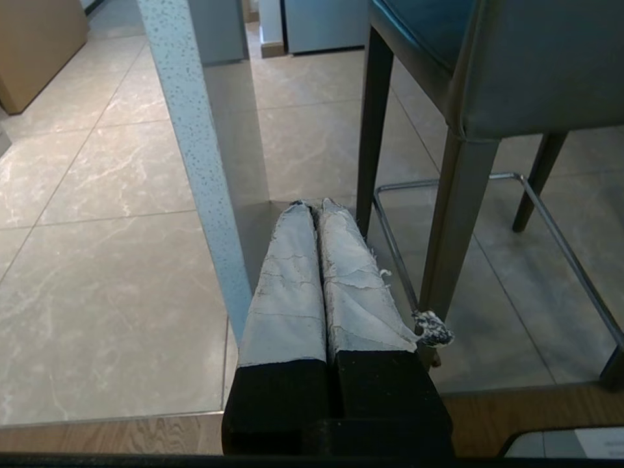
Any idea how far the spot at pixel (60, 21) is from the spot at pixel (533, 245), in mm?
2482 mm
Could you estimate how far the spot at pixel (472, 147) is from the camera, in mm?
436 mm
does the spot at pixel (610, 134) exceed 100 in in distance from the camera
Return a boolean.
false
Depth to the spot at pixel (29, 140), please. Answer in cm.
159.8 cm
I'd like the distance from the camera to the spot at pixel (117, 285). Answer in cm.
102.0 cm
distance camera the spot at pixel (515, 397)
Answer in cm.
79.8 cm
